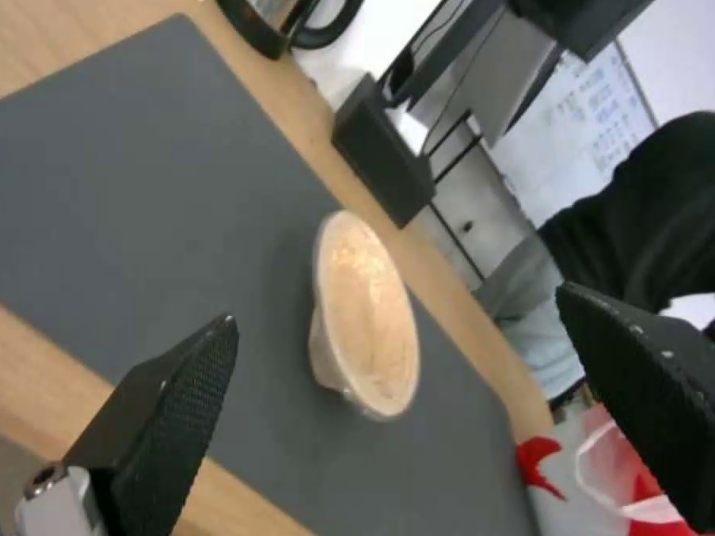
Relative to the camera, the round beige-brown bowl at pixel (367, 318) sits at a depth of 46.1 centimeters.
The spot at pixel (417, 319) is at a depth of 65.0 centimeters.
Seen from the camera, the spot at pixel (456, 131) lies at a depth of 295.2 centimeters.
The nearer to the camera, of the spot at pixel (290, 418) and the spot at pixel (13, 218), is the spot at pixel (13, 218).
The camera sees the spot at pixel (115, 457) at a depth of 6.8 centimeters.
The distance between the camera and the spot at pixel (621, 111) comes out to 255.4 centimeters.
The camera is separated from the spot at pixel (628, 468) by 54.2 centimeters.
